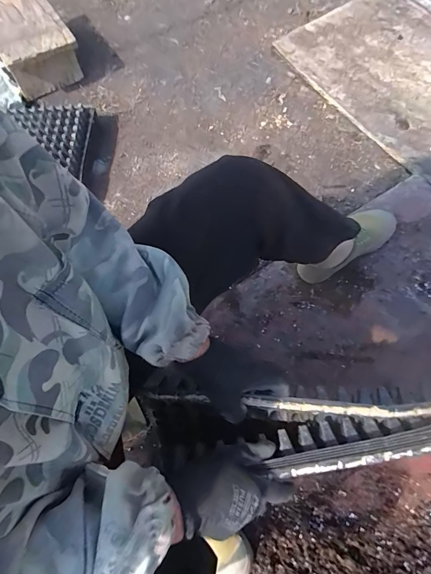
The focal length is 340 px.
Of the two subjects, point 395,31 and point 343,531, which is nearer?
point 343,531

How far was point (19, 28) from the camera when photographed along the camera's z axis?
100.5 cm

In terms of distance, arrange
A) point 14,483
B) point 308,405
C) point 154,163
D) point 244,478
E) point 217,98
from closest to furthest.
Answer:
point 14,483, point 244,478, point 308,405, point 154,163, point 217,98

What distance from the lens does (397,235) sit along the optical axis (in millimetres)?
781

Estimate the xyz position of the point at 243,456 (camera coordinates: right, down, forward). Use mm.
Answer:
(29, 180, 362)

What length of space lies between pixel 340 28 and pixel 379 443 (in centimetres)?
119.9

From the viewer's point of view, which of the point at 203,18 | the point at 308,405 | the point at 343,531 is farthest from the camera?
the point at 203,18

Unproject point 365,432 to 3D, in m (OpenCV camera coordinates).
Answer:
(0.172, 0.168, 0.400)

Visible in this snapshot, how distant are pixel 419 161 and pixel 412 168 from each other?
30 millimetres

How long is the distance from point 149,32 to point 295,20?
19.00 inches

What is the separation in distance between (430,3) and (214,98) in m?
0.721

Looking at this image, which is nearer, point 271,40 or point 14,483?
point 14,483

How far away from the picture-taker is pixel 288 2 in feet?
3.798

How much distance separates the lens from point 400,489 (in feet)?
1.970

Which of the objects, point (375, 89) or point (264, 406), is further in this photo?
point (375, 89)

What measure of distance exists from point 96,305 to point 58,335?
0.042 metres

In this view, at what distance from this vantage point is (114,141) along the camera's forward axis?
97.7 centimetres

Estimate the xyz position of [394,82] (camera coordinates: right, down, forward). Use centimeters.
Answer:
(49.1, -56.3, 98.5)

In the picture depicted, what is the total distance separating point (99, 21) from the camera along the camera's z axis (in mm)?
1226

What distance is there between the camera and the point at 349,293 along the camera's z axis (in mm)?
740

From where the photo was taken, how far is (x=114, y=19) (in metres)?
1.222

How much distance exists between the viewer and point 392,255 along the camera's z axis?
0.770 meters

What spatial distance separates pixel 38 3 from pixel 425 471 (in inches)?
60.52
